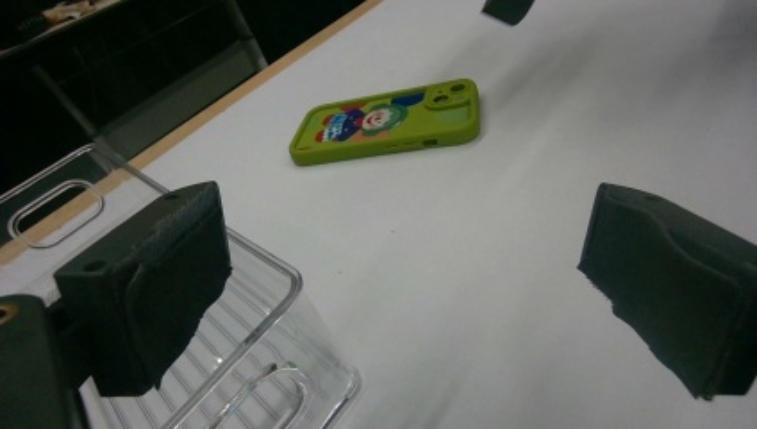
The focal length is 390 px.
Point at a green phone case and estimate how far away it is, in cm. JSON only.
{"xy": [424, 117], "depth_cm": 29.6}
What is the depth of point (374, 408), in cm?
16.1
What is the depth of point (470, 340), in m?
0.17
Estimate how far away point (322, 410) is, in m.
0.16
